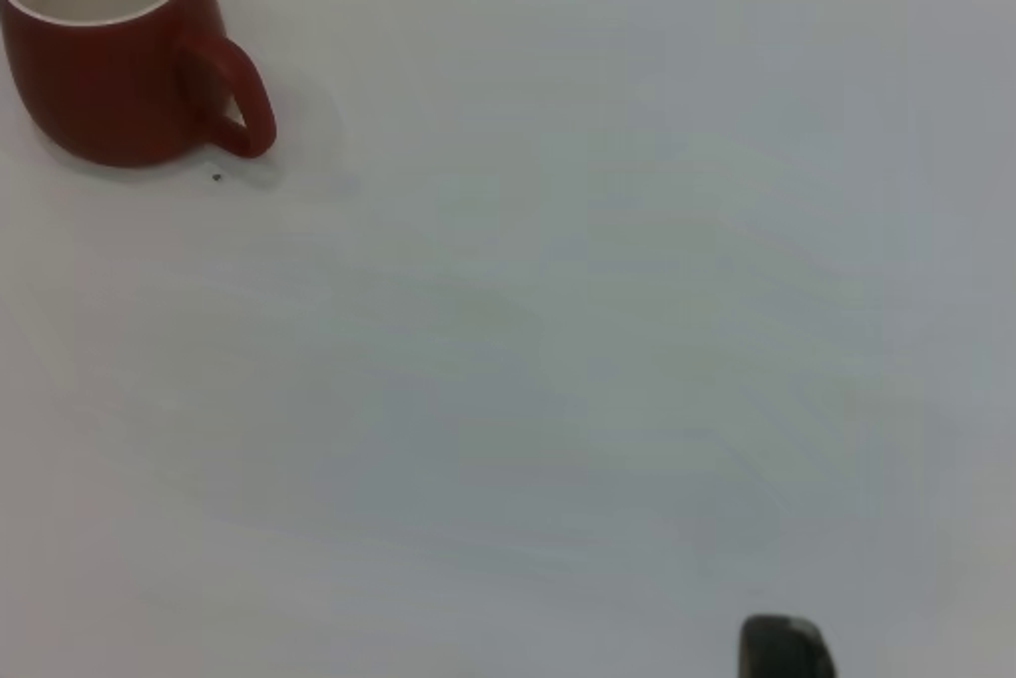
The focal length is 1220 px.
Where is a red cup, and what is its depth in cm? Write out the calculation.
Position in the image: (117, 47)
Opposite edges: (21, 100), (216, 2)
Span in pixels = sqrt((216 - 21)^2 + (100 - 2)^2) = 218 px
Real span: about 9.5 cm
Depth = focal length * real span / span in pixels = 1220 * 9.5 / 218 = 53.2 cm
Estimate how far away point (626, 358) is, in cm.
54.1
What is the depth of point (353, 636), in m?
0.466
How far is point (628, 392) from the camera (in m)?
0.532
